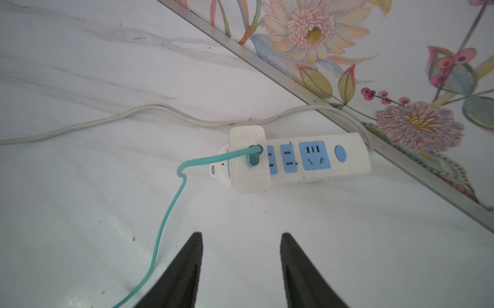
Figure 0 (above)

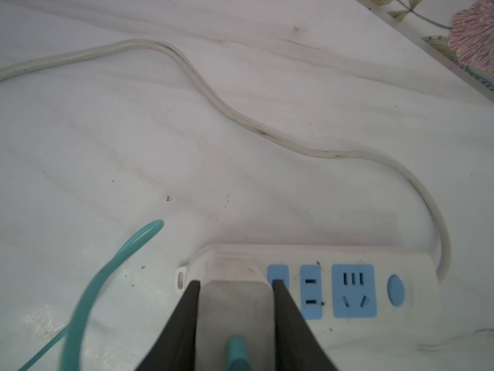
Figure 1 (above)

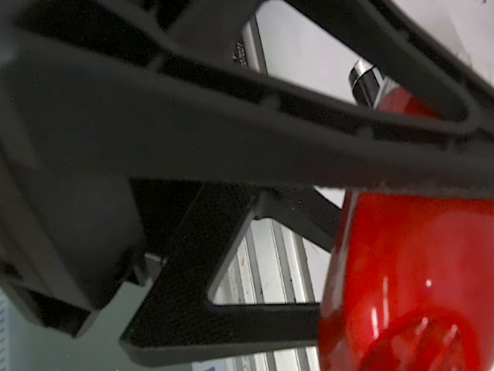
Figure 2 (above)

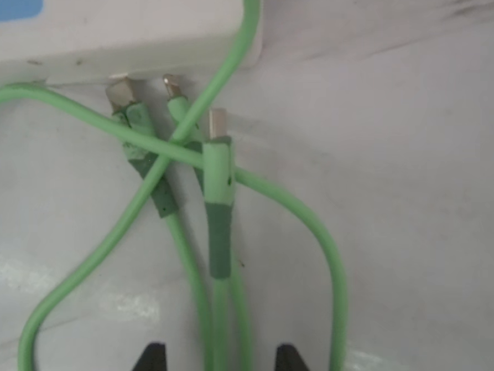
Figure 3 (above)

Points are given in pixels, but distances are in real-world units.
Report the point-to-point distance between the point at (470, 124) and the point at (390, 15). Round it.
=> approx 4 cm
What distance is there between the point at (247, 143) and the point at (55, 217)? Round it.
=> 6 cm or so.
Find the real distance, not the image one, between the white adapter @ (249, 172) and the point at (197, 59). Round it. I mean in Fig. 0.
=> approx 23 cm
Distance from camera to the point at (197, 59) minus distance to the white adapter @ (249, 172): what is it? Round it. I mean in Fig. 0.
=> Around 15 cm deeper.
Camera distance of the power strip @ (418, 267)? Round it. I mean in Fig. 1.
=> The power strip @ (418, 267) sits about 17 cm away.
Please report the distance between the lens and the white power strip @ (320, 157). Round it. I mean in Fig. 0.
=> 21 cm.
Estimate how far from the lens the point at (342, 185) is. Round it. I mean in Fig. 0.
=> Estimated at 23 cm.
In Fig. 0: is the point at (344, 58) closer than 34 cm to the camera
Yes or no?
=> yes
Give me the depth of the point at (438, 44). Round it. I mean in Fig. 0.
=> The point at (438, 44) sits about 17 cm away.
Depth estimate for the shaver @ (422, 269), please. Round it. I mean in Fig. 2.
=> Estimated at 8 cm.
